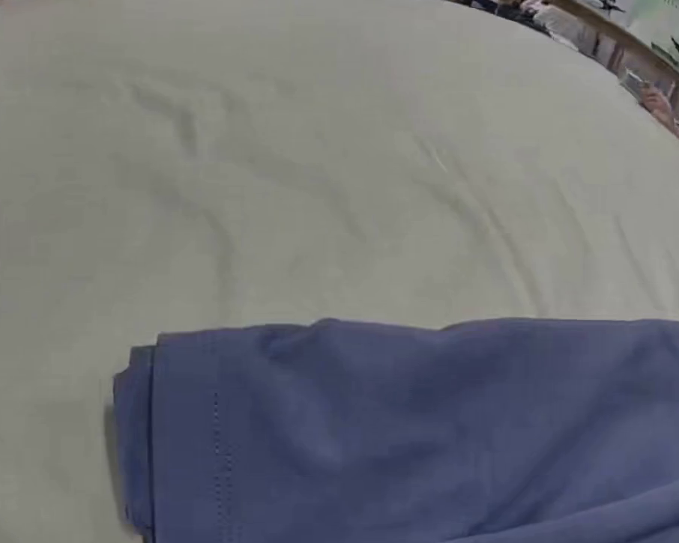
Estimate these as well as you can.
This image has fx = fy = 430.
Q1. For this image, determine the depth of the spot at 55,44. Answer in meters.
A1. 0.33 m

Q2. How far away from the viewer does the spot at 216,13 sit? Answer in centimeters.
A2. 43 cm

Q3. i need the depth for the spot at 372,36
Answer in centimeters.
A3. 46 cm

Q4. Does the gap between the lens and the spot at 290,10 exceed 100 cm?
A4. no

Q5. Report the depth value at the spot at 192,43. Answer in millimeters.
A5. 356 mm

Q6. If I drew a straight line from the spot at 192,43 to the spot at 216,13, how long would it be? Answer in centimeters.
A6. 12 cm

